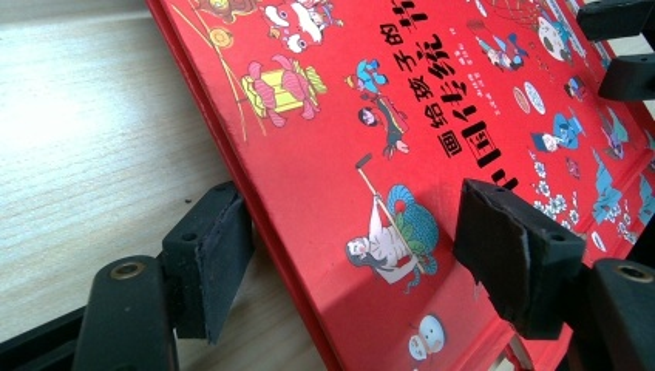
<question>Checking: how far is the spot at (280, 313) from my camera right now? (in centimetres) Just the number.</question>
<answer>11.4</answer>
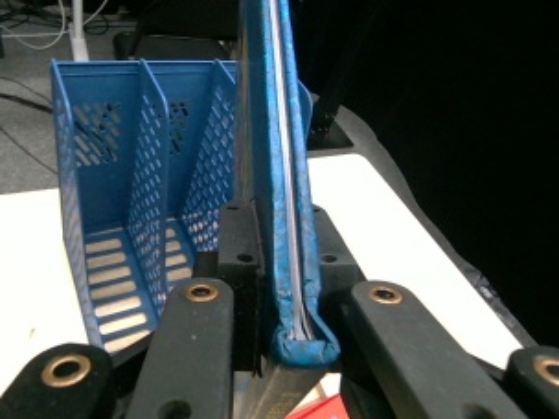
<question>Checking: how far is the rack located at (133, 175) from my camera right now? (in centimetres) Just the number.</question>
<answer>48.0</answer>
